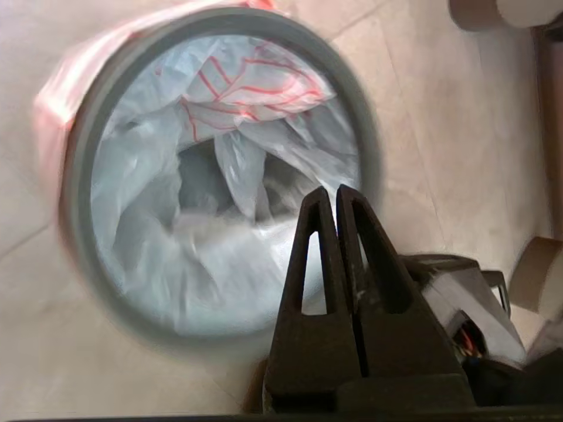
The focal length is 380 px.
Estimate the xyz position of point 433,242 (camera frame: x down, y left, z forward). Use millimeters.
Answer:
(79, -379, 937)

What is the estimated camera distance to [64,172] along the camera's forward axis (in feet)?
0.636

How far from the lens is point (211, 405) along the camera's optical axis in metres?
0.627

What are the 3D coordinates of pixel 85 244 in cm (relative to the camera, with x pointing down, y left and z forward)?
(1.8, 10.4, 20.6)

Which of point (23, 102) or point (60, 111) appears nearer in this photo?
point (60, 111)

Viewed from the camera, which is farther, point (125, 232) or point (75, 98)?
point (125, 232)

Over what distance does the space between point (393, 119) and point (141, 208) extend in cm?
59.3

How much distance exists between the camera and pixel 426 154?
844 millimetres

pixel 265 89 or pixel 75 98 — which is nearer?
pixel 75 98

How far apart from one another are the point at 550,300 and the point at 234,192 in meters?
1.170

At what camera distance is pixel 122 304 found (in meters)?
0.231

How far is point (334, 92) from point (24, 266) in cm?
38.9

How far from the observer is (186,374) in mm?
586

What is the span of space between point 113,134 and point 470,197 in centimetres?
96.2

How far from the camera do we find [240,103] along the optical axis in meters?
0.309

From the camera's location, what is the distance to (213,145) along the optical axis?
0.400 meters

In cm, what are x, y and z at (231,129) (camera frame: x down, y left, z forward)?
(-7.1, 4.3, 33.5)

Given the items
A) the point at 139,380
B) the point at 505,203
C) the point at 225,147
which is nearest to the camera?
the point at 225,147

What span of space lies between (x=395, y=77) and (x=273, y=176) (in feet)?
1.562

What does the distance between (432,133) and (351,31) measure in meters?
0.325

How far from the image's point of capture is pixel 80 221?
0.660 feet

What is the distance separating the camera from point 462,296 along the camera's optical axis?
541 mm

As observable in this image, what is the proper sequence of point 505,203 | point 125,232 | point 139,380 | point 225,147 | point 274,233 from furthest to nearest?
1. point 505,203
2. point 139,380
3. point 225,147
4. point 274,233
5. point 125,232
